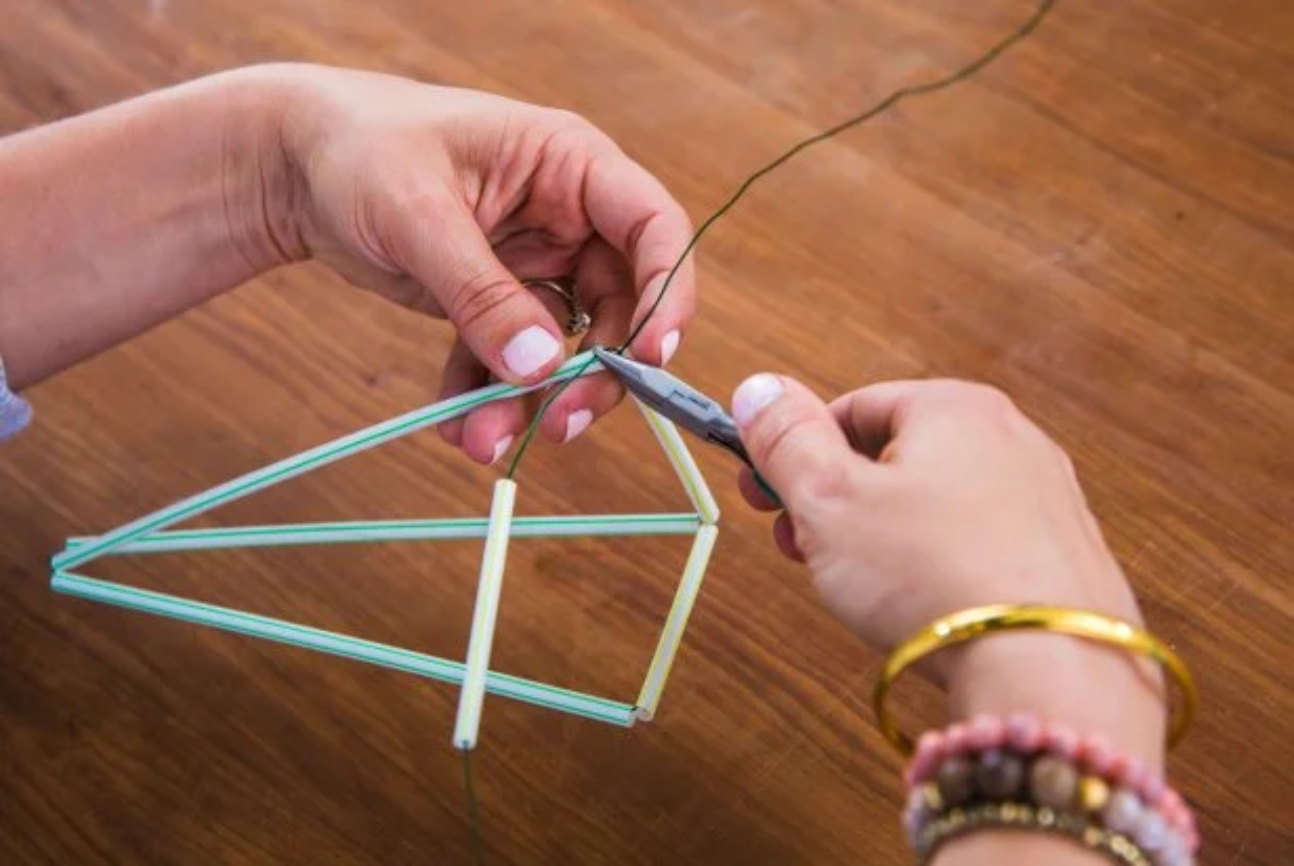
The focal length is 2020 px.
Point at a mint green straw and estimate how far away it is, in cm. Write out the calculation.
Location: (339, 646)
Endpoints: (57, 579), (633, 717)
Span in the image = √((633 - 57)² + (717 - 579)²) = 592 px
Physical span ≈ 15.6 cm
Distance from the camera = focal length · physical span / span in the image = 2020 · 15.6 / 592 = 53.2 cm
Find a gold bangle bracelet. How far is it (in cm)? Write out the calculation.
Location: (1024, 623)
Endpoints: (885, 661), (1175, 652)
Span in the image = √((1175 - 885)² + (661 - 652)²) = 290 px
Physical span ≈ 5.9 cm
Distance from the camera = focal length · physical span / span in the image = 2020 · 5.9 / 290 = 41.1 cm
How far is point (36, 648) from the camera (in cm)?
56.1
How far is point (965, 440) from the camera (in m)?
0.447
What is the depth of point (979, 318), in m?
0.635
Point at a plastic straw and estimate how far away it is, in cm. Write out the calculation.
Location: (412, 534)
Endpoints: (72, 541), (696, 522)
Span in the image = √((696 - 72)² + (541 - 522)²) = 624 px
Physical span ≈ 16.9 cm
Distance from the camera = focal length · physical span / span in the image = 2020 · 16.9 / 624 = 54.7 cm
